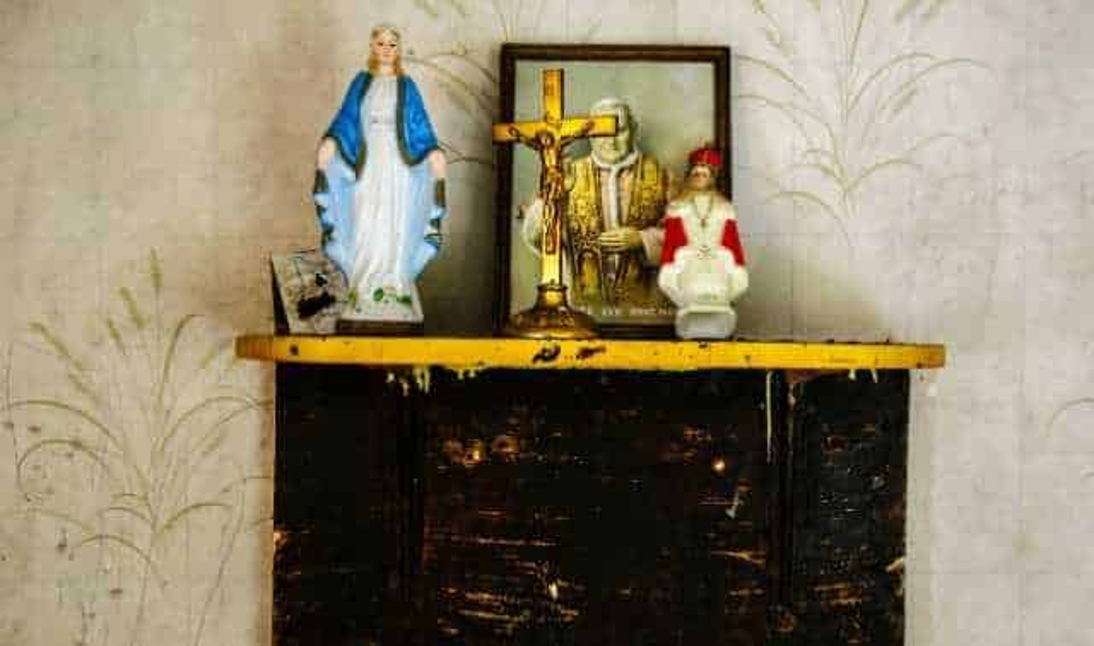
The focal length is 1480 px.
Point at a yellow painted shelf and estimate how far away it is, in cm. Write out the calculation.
Position in the image: (590, 351)
Opposite edges: (236, 351), (944, 356)
Apparent size = sqrt((944 - 236)^2 + (356 - 351)^2) = 708 px
Real size ≈ 89.3 cm
Depth = focal length * real size / apparent size = 1480 * 89.3 / 708 = 186.7 cm
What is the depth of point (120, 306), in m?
2.234
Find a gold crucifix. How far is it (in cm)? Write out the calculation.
Position in the image: (552, 200)
Opposite edges: (549, 337), (556, 70)
Apparent size = sqrt((556 - 549)^2 + (337 - 70)^2) = 267 px
Real size ≈ 35.3 cm
Depth = focal length * real size / apparent size = 1480 * 35.3 / 267 = 195.7 cm
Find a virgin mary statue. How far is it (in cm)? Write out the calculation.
Position in the image: (380, 190)
Opposite edges: (380, 320), (383, 26)
Apparent size = sqrt((383 - 380)^2 + (320 - 26)^2) = 294 px
Real size ≈ 39.2 cm
Depth = focal length * real size / apparent size = 1480 * 39.2 / 294 = 197.3 cm
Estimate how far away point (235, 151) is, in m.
2.240
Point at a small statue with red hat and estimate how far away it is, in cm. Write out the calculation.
Position in the image: (703, 253)
Opposite edges: (701, 147), (705, 337)
Apparent size = sqrt((705 - 701)^2 + (337 - 147)^2) = 190 px
Real size ≈ 25.6 cm
Depth = focal length * real size / apparent size = 1480 * 25.6 / 190 = 199.4 cm
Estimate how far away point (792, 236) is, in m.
2.249
